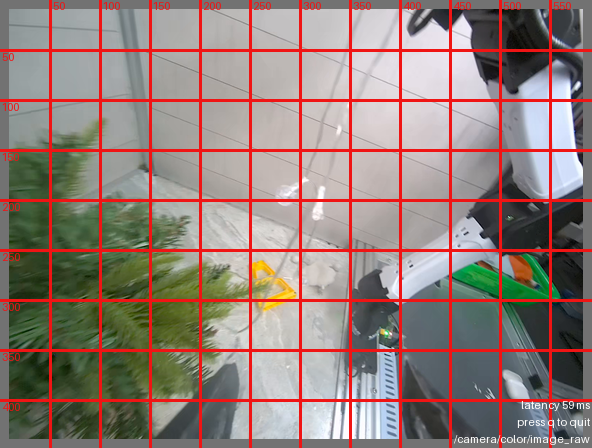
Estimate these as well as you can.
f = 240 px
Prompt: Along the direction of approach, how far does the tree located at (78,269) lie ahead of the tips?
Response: Roughly 85 millimetres.

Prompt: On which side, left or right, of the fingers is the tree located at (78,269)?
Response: Left.

